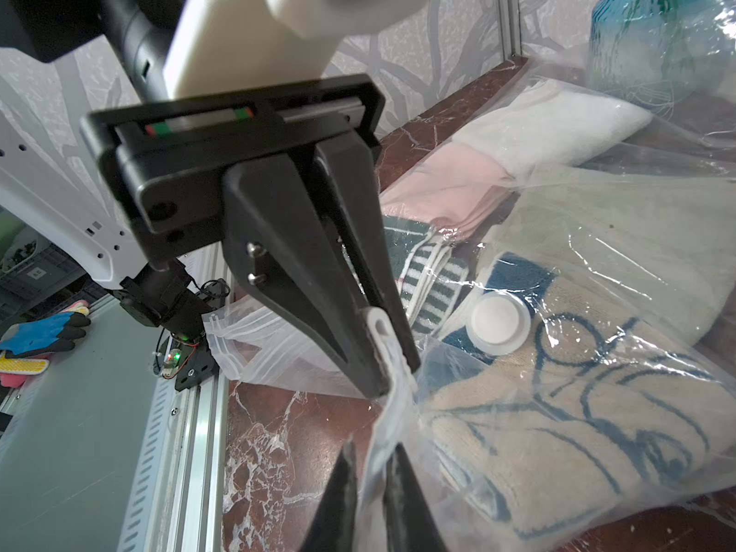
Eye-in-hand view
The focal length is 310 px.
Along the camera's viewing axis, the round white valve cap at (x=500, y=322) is 26.3 cm out.
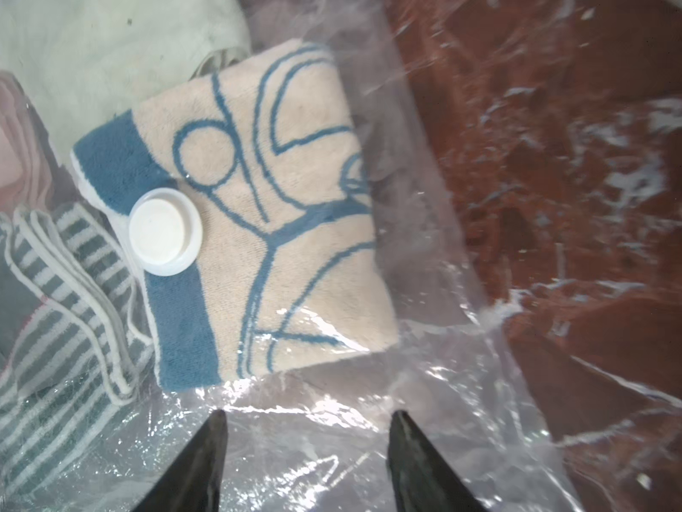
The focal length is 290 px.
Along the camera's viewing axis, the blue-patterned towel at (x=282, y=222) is 15.4 cm out.
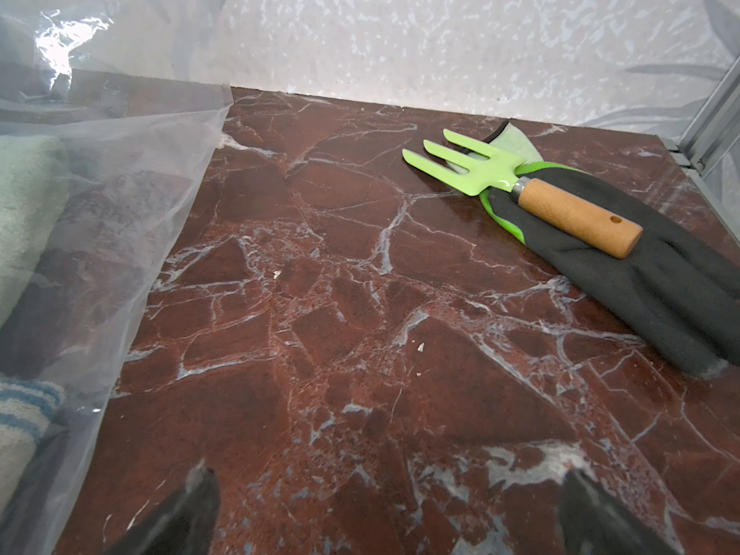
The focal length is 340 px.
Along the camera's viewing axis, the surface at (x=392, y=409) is 17.3 cm out.
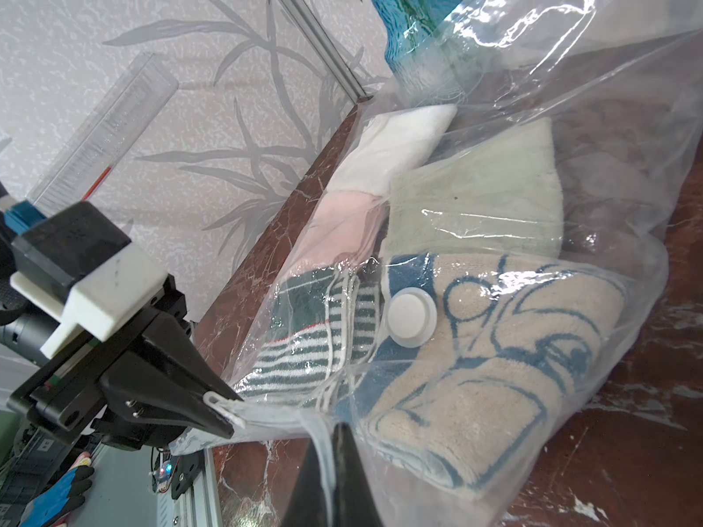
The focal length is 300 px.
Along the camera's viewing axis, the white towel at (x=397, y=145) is 46.5 cm out.
